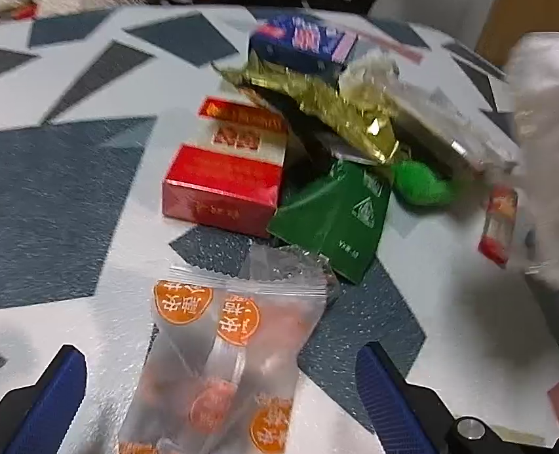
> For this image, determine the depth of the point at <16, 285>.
The camera is 15.3 cm from the point at <16, 285>.
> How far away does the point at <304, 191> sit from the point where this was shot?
19.6 cm.
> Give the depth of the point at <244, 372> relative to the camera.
It's about 11.9 cm away.
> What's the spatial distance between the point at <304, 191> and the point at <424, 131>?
The distance is about 9.7 cm.
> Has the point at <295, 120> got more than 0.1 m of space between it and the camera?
yes
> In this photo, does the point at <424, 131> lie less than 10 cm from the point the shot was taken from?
no
